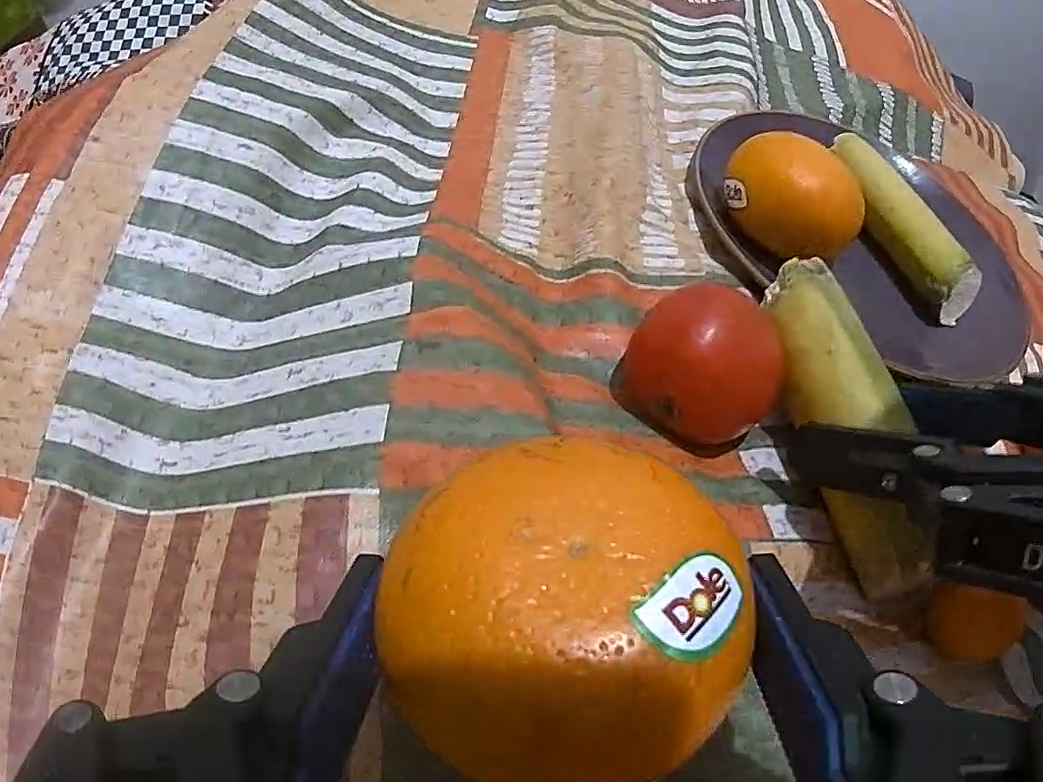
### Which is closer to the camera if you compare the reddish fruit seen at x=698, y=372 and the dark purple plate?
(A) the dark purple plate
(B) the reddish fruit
(B) the reddish fruit

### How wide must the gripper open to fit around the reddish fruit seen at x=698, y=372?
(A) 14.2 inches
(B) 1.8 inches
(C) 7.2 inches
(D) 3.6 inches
(B) 1.8 inches

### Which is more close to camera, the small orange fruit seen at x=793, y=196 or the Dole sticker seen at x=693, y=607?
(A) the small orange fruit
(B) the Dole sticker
(B) the Dole sticker

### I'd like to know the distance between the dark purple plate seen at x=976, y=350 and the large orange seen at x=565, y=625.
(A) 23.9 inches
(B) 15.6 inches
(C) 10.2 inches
(C) 10.2 inches

